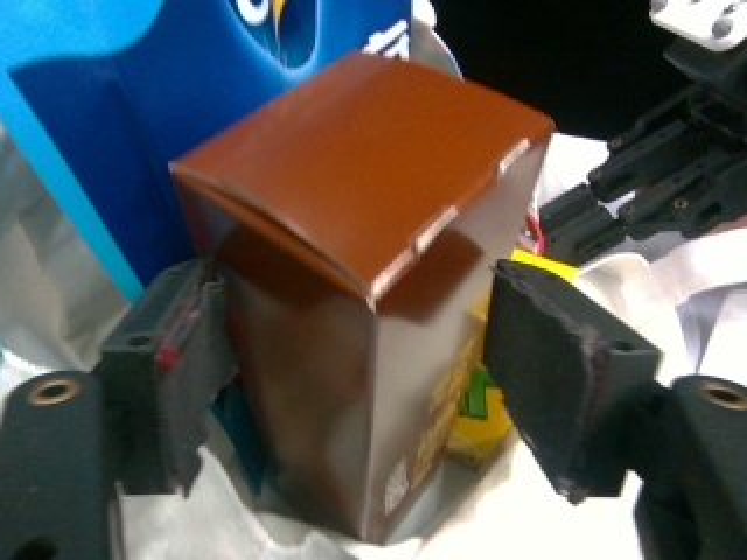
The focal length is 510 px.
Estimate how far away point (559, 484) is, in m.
0.08
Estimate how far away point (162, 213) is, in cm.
10.6
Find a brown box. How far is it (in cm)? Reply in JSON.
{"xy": [353, 194], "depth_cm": 9.9}
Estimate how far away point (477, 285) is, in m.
0.13
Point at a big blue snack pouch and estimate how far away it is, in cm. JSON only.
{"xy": [113, 80], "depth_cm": 9.1}
